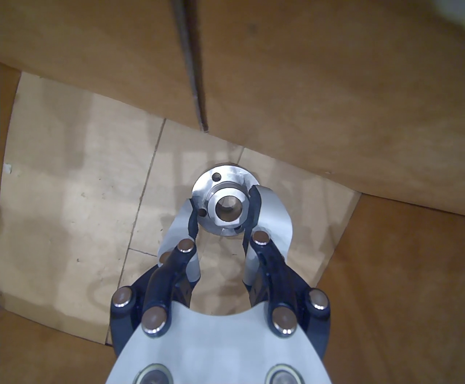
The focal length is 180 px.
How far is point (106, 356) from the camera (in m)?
0.158
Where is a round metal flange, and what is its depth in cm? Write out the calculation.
Position in the image: (220, 192)
Endpoints: (210, 232), (232, 164)
Span in the image = √((232 − 210)² + (232 − 164)²) = 71 px
Real span ≈ 5.3 cm
Distance = focal length × real span / span in the image = 180 × 5.3 / 71 = 13.4 cm
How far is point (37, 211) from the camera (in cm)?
14.0
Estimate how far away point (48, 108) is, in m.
0.123
